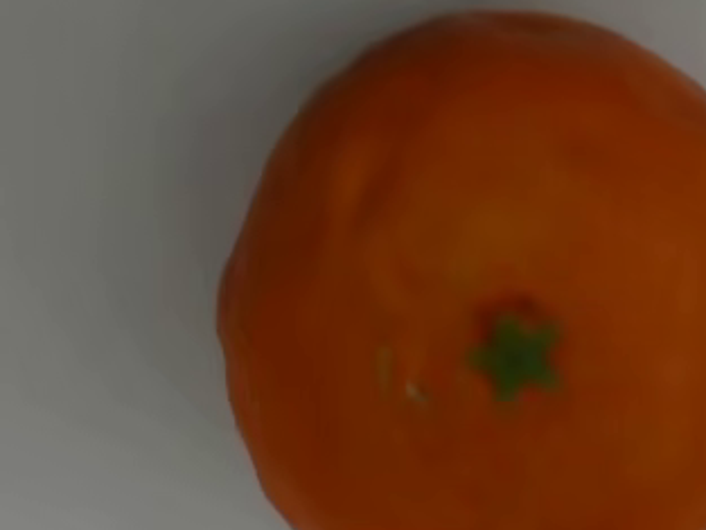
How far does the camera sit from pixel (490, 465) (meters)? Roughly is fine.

It's roughly 0.16 metres from the lens.

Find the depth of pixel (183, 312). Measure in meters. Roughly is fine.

About 0.20 metres from the camera.

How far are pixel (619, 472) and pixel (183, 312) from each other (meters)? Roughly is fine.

Approximately 0.07 metres.

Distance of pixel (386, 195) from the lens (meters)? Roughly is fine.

The camera is 0.15 metres from pixel (386, 195).

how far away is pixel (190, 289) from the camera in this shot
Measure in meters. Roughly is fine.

Estimated at 0.20 metres.

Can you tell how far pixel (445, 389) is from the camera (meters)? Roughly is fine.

0.15 metres or so.

